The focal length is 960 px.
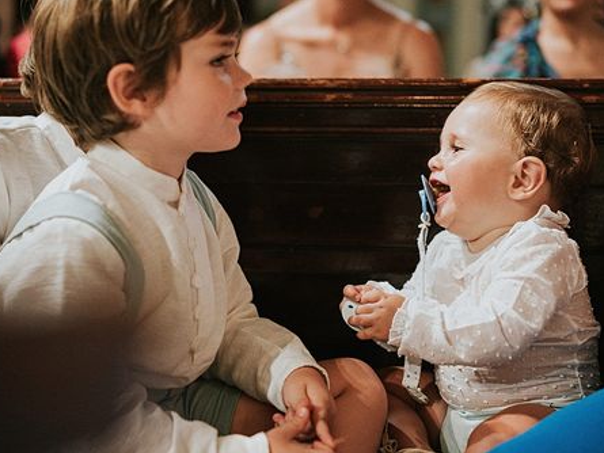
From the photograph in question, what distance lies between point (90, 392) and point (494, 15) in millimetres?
6429

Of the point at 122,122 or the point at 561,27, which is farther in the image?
the point at 561,27

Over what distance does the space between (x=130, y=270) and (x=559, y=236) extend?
668mm

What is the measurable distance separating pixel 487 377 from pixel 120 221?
2.11ft

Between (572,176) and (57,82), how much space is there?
83 cm

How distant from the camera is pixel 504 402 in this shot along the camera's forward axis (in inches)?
60.3

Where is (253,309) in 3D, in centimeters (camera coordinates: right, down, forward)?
(-8, 14, 161)

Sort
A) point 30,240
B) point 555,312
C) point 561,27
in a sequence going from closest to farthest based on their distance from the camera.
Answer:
point 30,240 < point 555,312 < point 561,27

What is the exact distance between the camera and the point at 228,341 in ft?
5.08

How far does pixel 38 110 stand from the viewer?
5.57 feet

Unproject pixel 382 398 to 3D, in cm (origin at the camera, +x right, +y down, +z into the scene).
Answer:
(13, 27, 152)

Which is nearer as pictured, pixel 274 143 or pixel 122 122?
pixel 122 122

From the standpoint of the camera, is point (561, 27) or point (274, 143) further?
point (561, 27)

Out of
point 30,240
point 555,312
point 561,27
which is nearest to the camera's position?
point 30,240

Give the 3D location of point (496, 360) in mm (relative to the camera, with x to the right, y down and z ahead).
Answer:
(289, 199, 1451)

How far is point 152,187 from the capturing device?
138 centimetres

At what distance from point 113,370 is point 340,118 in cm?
113

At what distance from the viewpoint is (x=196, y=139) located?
138cm

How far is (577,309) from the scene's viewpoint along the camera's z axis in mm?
1553

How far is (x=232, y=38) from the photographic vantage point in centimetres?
138

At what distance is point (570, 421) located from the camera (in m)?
1.27

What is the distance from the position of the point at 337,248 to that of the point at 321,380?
406 mm

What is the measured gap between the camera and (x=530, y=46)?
3238mm
